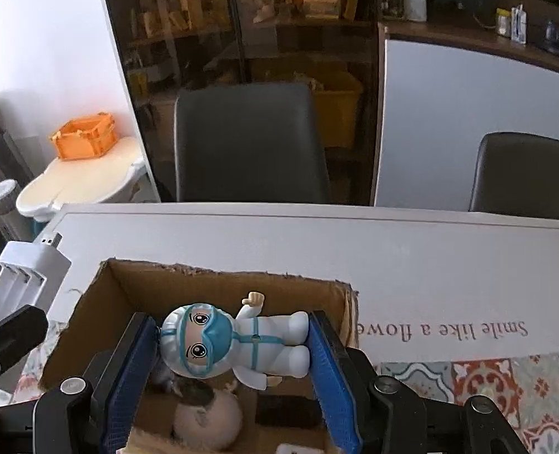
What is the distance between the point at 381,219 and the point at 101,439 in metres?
0.554

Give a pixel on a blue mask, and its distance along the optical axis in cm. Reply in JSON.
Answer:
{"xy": [232, 339], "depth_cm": 10.1}

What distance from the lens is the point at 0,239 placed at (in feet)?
5.272

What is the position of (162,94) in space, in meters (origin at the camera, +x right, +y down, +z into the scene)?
(-0.401, -0.477, 1.099)

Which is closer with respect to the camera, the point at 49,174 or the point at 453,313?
the point at 453,313

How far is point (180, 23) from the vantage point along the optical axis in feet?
3.087

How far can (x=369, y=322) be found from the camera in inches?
16.30

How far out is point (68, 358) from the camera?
0.232 m

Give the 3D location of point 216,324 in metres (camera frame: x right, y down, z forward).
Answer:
(-0.019, 0.030, 0.101)

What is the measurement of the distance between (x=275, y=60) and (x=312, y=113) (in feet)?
1.044

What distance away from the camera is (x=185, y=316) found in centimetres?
10.3

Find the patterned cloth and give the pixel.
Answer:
[529,406]

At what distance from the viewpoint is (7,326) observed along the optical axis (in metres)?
0.100

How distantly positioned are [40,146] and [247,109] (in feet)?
4.975

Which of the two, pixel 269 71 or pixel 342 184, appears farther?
pixel 342 184

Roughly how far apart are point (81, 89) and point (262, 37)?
1.020m

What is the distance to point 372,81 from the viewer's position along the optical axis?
97.6 cm

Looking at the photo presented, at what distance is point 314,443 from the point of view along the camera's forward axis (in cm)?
28.8
